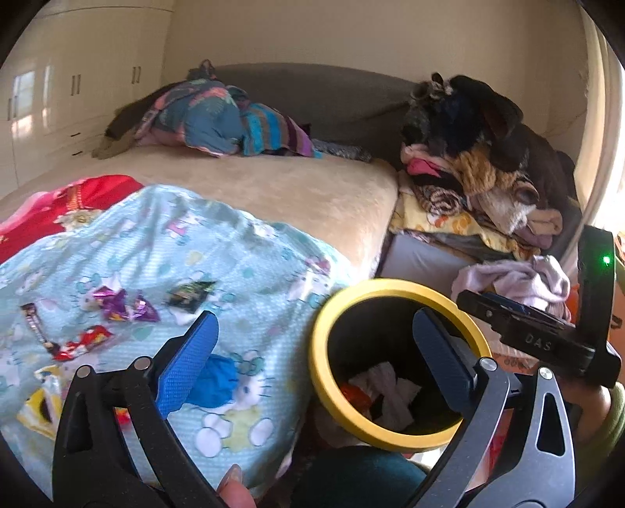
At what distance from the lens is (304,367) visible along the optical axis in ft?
0.862

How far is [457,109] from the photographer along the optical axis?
30.09 inches

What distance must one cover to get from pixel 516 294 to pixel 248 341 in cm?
76.6

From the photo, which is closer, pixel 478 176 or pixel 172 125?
pixel 478 176

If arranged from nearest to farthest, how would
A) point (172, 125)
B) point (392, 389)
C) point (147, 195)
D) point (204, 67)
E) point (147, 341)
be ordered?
point (147, 341) → point (392, 389) → point (147, 195) → point (172, 125) → point (204, 67)

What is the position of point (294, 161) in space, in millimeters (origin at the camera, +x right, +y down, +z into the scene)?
(-83, -395, 1046)

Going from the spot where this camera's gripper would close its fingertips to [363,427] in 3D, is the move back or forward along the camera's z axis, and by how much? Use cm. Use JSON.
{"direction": "forward", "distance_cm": 4.9}

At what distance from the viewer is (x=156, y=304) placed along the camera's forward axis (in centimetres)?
26.7

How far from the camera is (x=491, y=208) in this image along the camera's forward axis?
782 mm

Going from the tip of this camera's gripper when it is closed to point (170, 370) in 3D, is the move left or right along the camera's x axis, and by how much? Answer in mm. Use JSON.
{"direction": "left", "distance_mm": 48}

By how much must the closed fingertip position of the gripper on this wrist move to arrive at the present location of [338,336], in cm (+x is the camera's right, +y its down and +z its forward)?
(3.8, 9.4, 20.7)

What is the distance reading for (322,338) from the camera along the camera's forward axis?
0.271 m

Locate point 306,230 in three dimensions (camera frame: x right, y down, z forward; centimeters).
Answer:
(-1.3, -4.0, 53.5)

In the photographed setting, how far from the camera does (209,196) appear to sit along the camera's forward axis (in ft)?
2.100

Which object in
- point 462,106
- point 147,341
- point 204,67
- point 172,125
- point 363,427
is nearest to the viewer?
point 363,427

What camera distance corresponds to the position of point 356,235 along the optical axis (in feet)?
1.911

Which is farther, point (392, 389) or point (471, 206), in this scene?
point (471, 206)

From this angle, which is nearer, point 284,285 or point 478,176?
point 284,285

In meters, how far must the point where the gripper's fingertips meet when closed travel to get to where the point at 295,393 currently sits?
0.173

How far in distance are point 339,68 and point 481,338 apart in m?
1.814

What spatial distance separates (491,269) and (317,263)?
676mm

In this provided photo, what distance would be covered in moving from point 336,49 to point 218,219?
1771 mm

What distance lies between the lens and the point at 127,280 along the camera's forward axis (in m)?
0.306

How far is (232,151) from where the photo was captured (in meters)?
1.036

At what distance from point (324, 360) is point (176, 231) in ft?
1.138

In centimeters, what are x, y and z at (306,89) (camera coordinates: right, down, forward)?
(-4.3, -111.8, 142.6)

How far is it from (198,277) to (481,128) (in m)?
1.127
